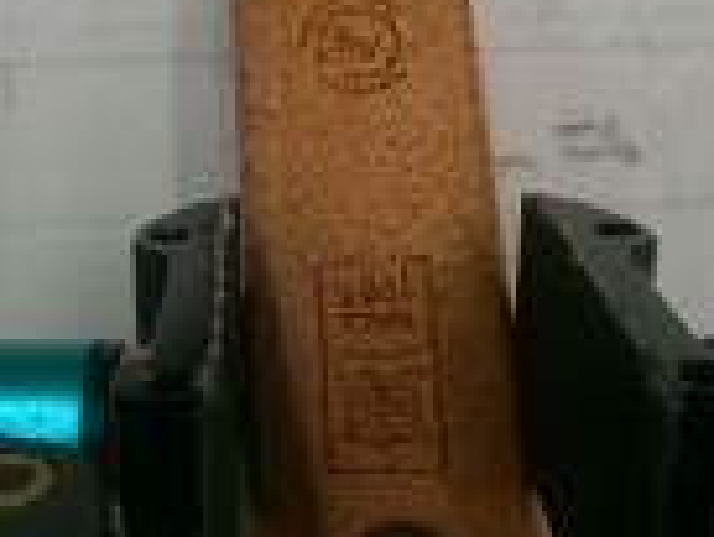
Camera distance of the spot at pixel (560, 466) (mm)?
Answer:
~86 millimeters.
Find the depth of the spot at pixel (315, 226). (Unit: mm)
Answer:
~97 millimeters.
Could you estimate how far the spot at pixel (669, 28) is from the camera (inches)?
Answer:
~5.1 inches.
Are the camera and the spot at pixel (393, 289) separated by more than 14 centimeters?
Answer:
No.
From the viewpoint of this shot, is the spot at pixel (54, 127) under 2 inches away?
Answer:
No.
